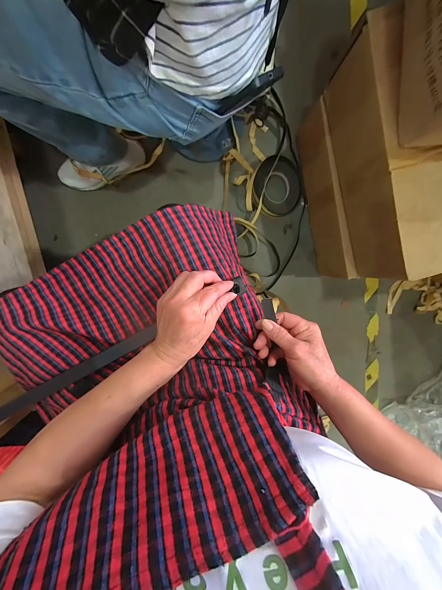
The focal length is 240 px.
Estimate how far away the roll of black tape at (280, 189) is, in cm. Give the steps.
Endpoints: (276, 155), (276, 216)
Actual span: about 17.8 cm
Span in the image = 216 - 155 = 61 px
Distance from the camera = focal length * actual span / span in the image = 240 * 17.8 / 61 = 70.0 cm
